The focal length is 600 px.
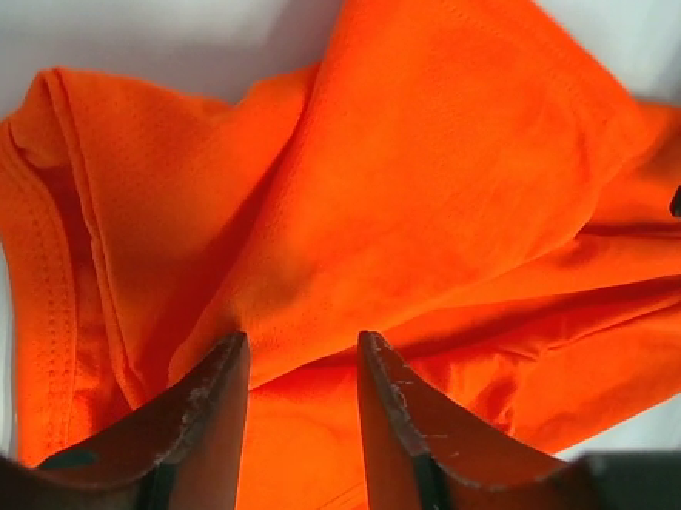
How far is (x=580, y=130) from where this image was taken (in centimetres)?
22.6

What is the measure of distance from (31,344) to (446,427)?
0.112m

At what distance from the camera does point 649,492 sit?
0.036 meters

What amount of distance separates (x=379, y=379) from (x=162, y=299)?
66mm

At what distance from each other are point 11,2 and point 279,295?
0.304 ft

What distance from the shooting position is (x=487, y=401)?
0.886 feet

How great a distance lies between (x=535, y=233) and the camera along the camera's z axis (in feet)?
0.750

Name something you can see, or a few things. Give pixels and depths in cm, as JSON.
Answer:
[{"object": "stitched hem", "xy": [42, 287], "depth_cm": 14.5}]

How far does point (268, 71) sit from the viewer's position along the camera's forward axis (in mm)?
160

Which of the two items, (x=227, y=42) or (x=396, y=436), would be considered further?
(x=227, y=42)

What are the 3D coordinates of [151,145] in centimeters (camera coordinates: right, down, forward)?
(-4.1, -2.4, 13.1)

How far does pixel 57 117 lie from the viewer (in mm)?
115

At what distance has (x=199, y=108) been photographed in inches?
5.37

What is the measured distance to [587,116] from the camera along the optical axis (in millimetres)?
225

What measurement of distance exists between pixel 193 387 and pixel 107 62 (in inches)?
3.06

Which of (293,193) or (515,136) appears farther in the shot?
(515,136)

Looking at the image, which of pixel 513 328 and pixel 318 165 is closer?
pixel 318 165

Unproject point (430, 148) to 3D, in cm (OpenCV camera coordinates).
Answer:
(2.7, -3.3, 18.9)
